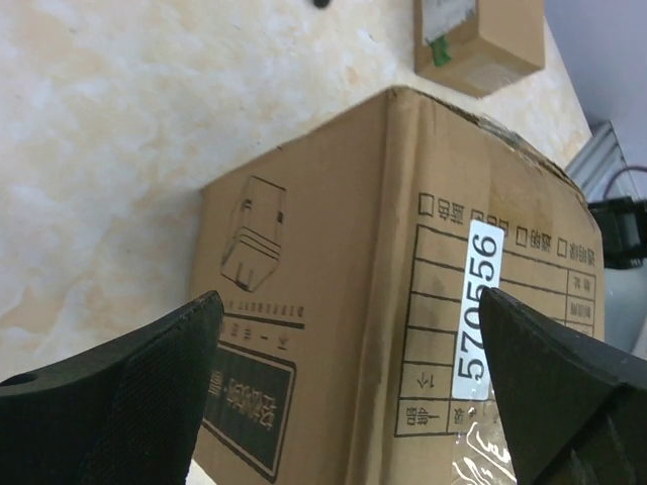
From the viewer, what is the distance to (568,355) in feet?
0.28

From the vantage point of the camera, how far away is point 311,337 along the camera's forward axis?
174mm

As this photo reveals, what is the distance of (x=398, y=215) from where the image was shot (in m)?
0.15

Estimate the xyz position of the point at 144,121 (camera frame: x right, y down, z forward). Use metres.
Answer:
(-0.139, -0.094, 0.348)

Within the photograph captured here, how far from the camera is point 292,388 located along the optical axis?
0.18 m

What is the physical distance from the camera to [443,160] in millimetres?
165

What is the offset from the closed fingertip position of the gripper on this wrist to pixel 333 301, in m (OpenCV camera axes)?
(-0.006, 0.003, 0.019)

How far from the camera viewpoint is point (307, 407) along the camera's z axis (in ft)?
0.54

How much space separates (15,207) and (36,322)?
0.255 feet

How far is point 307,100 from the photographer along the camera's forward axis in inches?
16.83

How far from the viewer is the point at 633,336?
2.381 ft

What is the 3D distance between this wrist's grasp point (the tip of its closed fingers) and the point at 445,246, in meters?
0.04

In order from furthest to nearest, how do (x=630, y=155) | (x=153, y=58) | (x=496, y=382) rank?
(x=630, y=155), (x=153, y=58), (x=496, y=382)

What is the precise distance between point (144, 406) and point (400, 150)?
0.376 ft

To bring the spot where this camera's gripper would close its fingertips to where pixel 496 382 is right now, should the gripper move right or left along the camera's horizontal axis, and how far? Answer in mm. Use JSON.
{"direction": "right", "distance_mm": 42}

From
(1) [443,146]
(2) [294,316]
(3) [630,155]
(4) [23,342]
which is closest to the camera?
(1) [443,146]

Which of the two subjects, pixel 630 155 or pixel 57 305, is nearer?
pixel 57 305

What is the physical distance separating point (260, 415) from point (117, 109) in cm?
26.2

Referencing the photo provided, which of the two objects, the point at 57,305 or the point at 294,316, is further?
the point at 57,305

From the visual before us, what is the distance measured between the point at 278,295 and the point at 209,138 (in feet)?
0.71

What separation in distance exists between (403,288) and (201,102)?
0.29 meters

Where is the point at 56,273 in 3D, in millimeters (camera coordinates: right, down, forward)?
(-182, 21, 310)

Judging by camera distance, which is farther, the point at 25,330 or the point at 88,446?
the point at 25,330

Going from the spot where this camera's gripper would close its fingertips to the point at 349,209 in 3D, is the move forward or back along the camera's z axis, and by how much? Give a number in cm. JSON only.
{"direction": "forward", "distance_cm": 2.3}

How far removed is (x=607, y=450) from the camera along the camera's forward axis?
0.240 feet

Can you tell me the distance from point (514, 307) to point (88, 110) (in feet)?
1.07

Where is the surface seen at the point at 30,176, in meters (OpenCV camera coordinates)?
(-0.197, -0.045, 0.307)
